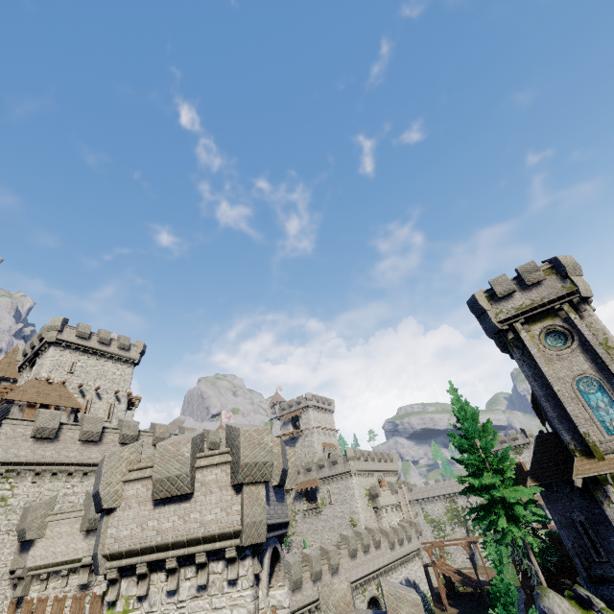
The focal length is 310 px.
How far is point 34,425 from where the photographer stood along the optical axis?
22.2 meters

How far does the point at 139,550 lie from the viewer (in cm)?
1021

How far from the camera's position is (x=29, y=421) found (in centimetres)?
2220

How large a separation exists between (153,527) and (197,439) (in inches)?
116

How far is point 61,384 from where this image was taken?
3503 cm

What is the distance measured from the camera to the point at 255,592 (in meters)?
9.96

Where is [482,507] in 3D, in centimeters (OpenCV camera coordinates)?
(1235, 1418, 2166)

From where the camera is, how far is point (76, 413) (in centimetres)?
3447

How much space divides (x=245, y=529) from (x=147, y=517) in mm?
3598

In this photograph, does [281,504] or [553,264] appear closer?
[281,504]

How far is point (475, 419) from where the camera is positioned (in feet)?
74.8

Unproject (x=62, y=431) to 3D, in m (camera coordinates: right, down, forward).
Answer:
(-18.63, 9.48, 23.42)

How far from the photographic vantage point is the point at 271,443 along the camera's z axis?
1184 centimetres

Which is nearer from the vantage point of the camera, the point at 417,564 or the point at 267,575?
the point at 267,575

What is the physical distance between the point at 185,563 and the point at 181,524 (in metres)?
1.21

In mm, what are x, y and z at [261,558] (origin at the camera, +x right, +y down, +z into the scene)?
(-1639, 9055, 11039)

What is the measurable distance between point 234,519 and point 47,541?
17.0 m

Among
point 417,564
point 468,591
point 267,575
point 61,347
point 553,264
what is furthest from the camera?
point 468,591

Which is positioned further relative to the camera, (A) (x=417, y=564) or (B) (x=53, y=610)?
(A) (x=417, y=564)

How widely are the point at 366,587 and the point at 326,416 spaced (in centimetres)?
4294

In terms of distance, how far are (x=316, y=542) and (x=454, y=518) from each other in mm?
38173

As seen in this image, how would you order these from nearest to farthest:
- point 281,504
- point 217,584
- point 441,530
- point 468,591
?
point 217,584 → point 281,504 → point 468,591 → point 441,530

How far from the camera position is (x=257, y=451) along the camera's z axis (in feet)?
37.2
